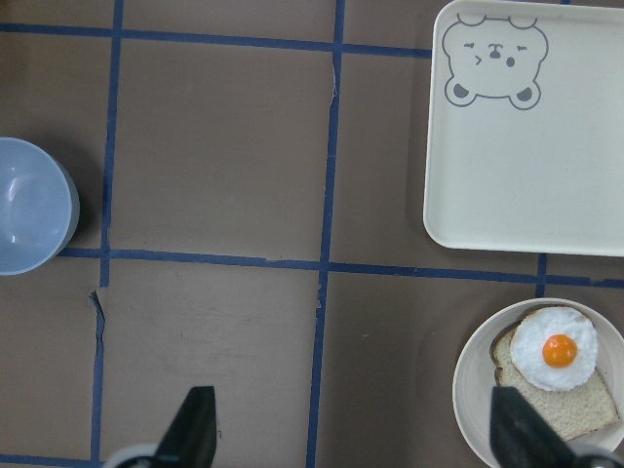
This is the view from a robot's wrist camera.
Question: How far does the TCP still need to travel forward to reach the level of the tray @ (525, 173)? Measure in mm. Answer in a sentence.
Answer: Measured along the approach axis, the fingertips are short of the tray @ (525, 173) by 347 mm.

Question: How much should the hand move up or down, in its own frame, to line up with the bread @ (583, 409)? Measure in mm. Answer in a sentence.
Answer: The gripper's vertical error to the bread @ (583, 409), expressed in its own frame, is 163 mm down.

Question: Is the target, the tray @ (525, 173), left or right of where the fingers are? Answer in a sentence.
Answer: Horizontally, the tray @ (525, 173) is offset from the gripper to the right.

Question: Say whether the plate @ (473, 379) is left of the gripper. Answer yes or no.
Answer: No.

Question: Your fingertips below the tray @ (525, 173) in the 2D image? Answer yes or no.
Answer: Yes.

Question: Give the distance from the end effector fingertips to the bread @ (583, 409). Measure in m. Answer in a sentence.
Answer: Right now, the bread @ (583, 409) is 0.442 m from the gripper tips.

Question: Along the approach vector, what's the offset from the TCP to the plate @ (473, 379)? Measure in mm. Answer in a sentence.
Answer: The plate @ (473, 379) lies ahead of the gripper tips, along the gripper axis, by 324 mm.

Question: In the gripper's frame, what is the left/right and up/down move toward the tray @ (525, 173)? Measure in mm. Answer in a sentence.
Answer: To center the tray @ (525, 173) on the tool axis, the gripper moves 219 mm right and 90 mm up.

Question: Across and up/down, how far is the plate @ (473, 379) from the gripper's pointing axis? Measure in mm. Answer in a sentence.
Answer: The sideways and vertical offset from the gripper's axis to the plate @ (473, 379) is 162 mm right and 136 mm down.

